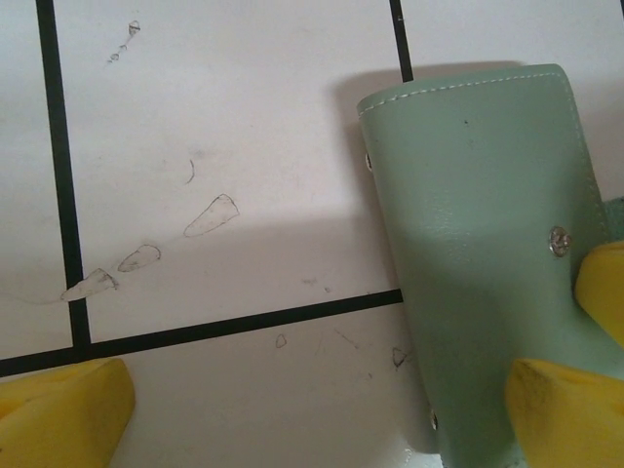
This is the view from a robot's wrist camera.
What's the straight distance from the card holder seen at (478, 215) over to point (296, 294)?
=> 0.053 m
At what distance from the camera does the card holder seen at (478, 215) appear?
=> 0.103 m
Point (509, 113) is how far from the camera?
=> 0.107 m
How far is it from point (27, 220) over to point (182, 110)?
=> 0.047 m
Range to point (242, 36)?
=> 0.110 m
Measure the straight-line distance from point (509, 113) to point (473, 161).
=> 0.019 m
